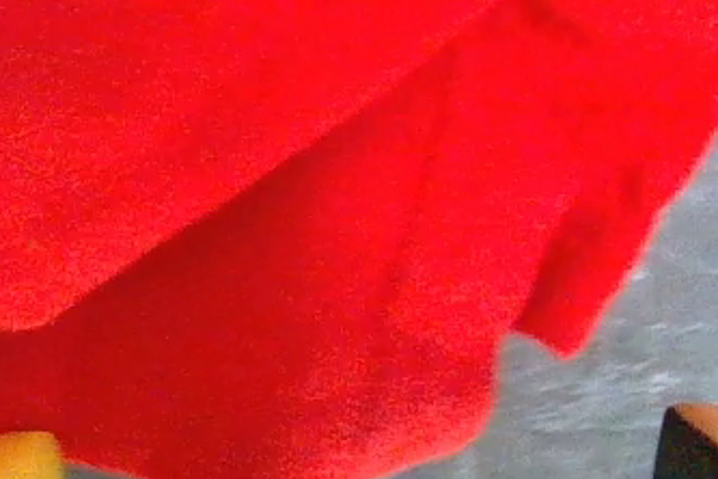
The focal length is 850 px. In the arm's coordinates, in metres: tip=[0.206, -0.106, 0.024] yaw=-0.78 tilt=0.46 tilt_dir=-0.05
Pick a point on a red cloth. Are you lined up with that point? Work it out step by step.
Red cloth: at (152, 98)
Spot straight below the gripper: (341, 431)
Error right in the image: about -0.020 m
Error up in the image: about 0.040 m
Image right, in the arm's axes = (cos(yaw), sin(yaw)) = (cos(-0.78), sin(-0.78)) = (0.711, -0.703)
Image up, in the arm's axes = (-sin(yaw), cos(yaw)) = (0.703, 0.711)
Move = error right * image right + error up * image up = -0.020 * (0.711, -0.703) + 0.040 * (0.703, 0.711) = (0.014, 0.042) m
Goal = tip + move = (0.206, -0.106) + (0.014, 0.042) = (0.220, -0.064) m
Length of the move = sqrt(0.014^2 + 0.042^2) = 0.044 m
Lined up (within 0.02 m)? 0.044 >= 0.02, so no
